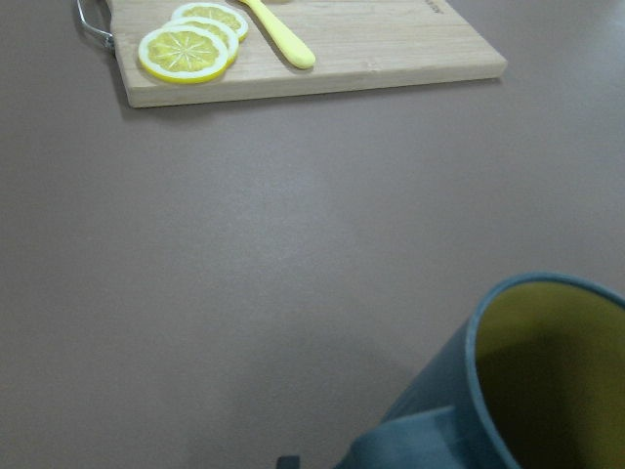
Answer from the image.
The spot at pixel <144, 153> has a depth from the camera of 11in.
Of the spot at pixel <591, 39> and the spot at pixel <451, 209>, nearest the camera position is the spot at pixel <451, 209>.
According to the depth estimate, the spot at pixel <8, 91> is 11in from the camera.
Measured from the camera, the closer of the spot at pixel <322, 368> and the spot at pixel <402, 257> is the spot at pixel <322, 368>.
